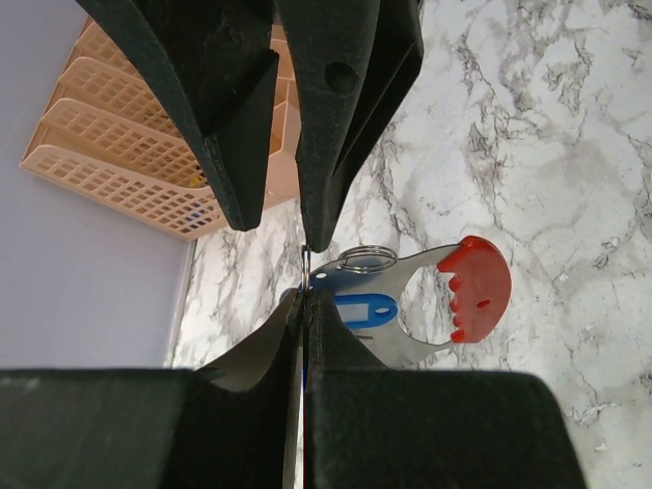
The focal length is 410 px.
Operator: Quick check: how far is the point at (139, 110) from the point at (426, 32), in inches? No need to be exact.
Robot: 18 inches
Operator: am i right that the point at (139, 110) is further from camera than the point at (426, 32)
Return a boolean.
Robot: True
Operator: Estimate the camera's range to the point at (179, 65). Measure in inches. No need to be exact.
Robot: 4 inches
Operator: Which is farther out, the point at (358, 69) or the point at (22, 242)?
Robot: The point at (22, 242)
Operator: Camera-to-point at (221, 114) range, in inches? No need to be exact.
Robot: 5 inches
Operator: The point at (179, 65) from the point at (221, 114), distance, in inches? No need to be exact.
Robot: 1 inch
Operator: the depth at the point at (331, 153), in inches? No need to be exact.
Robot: 4 inches
